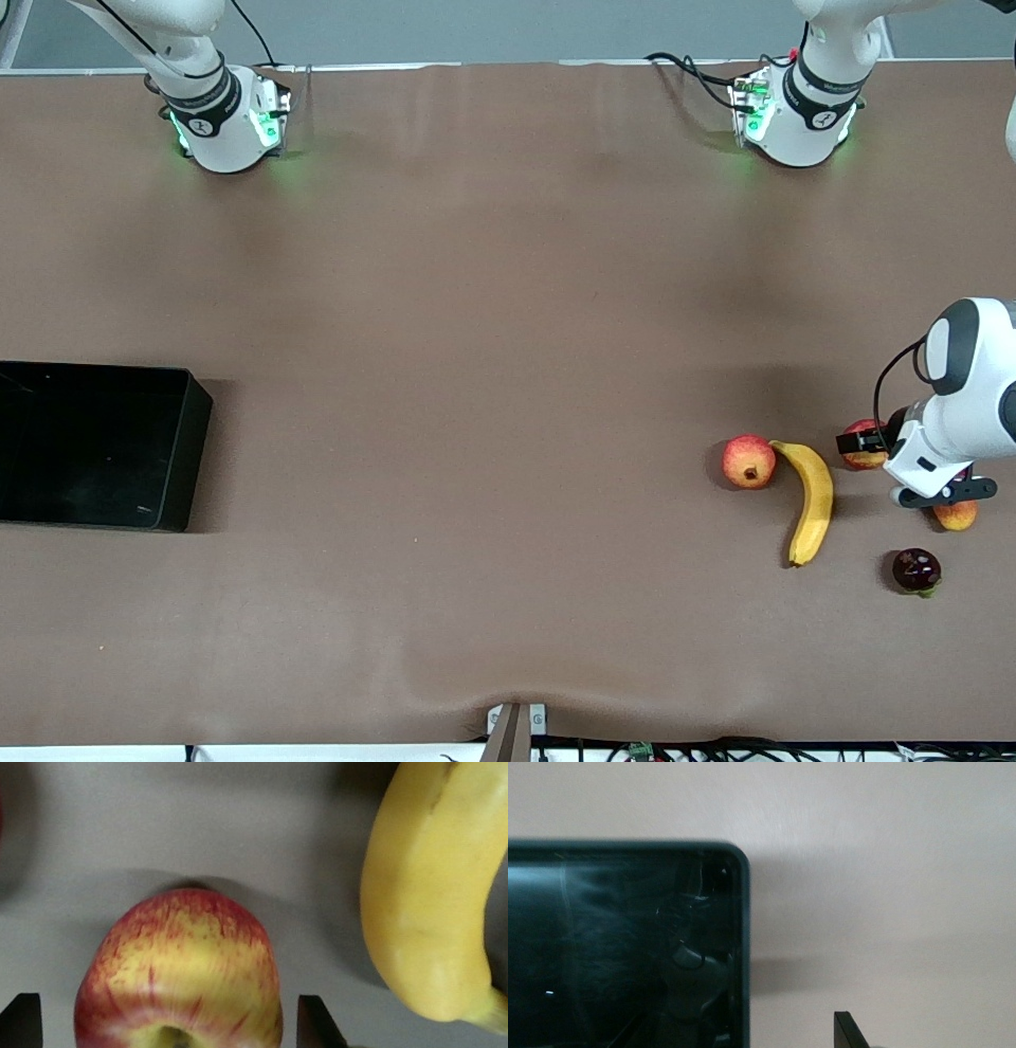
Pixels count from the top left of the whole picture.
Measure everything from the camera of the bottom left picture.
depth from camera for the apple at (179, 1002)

12.5 centimeters

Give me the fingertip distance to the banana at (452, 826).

11.7 centimeters

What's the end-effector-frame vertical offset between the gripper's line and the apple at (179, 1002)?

up by 2.3 centimeters

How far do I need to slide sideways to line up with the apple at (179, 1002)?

right by 0.5 centimeters

